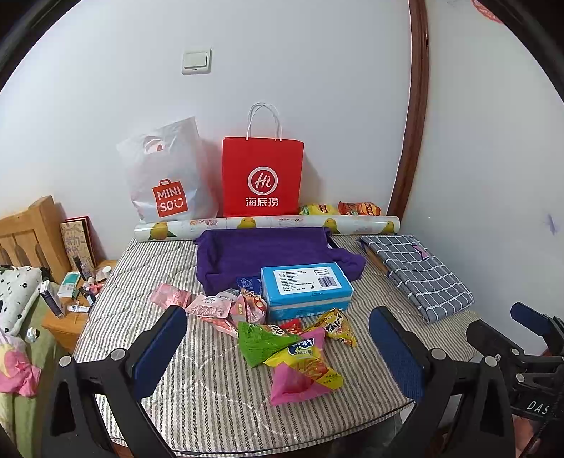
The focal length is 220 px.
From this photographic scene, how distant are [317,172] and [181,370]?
70.0cm

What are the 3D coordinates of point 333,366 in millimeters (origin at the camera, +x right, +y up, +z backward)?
(81, -208, -282)

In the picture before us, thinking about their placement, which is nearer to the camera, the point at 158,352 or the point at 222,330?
the point at 158,352

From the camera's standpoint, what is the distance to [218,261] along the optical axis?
0.494 meters

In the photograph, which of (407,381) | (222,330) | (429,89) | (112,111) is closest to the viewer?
(407,381)

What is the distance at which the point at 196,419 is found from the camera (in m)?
0.182

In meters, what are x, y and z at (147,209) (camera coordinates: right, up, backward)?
(-0.380, 0.061, -0.537)

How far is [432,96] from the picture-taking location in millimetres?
577

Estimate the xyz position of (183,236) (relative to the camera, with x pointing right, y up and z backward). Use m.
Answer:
(-0.268, -0.017, -0.558)

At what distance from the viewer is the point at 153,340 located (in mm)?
70

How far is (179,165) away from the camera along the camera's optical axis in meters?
0.500

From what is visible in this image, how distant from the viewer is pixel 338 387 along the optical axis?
23.9 cm

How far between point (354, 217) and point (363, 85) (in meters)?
0.484

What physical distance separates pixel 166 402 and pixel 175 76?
2.546 ft

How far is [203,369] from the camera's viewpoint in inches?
10.10

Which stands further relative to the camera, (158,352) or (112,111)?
(112,111)

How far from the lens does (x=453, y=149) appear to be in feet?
1.790

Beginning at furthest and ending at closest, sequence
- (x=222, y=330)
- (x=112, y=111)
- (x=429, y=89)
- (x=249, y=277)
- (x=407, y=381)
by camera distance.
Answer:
(x=429, y=89)
(x=112, y=111)
(x=249, y=277)
(x=222, y=330)
(x=407, y=381)

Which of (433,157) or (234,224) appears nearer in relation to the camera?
(234,224)

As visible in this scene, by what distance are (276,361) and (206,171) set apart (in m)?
0.530

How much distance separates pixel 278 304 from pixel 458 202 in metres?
0.674

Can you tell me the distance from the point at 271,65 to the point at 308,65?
0.119 meters

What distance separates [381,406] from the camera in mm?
212
